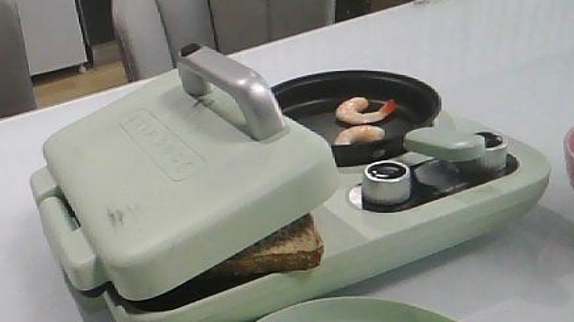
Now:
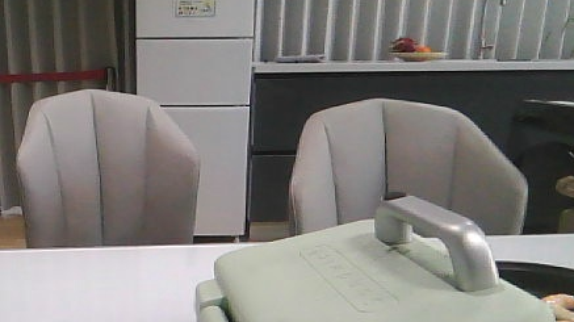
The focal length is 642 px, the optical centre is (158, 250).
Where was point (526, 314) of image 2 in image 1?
[308, 153]
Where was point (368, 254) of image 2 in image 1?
[178, 112]
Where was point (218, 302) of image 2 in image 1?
[53, 193]
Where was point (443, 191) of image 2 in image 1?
out of view
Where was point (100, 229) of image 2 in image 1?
out of view
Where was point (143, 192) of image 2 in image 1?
out of view
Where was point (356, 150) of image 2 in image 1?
out of view
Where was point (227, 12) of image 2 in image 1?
out of view
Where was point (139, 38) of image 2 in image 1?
out of view
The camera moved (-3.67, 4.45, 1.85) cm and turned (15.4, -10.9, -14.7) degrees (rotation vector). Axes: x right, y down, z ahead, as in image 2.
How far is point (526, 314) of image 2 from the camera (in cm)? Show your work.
Same point in image 1: (308, 153)
Lens distortion: small
With the camera's turn undone = (308, 153) rotated by (-15.4, 10.9, 14.7) degrees = (443, 386)
Disparity in x = 443 - 526 = -83 px
Pixels from centre = 443 - 158 = 285 px
Depth = (focal length * move right - pixels from centre * move ahead) / disparity = (642 * (-3.67) - 285 * 1.85) / (-83) = (-2356.14 - 527.25) / (-83) = -2883.39 / (-83) = 34.7 cm
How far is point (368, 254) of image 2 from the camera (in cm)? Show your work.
Same point in image 1: (178, 112)
Lens distortion: small
With the camera's turn undone = (178, 112) rotated by (-15.4, 10.9, 14.7) degrees = (313, 309)
Disparity in x = 313 - 368 = -55 px
Pixels from centre = 313 - 158 = 155 px
Depth = (focal length * move right - pixels from centre * move ahead) / disparity = (642 * (-3.67) - 155 * 1.85) / (-55) = (-2356.14 - 286.75) / (-55) = -2642.89 / (-55) = 48.1 cm
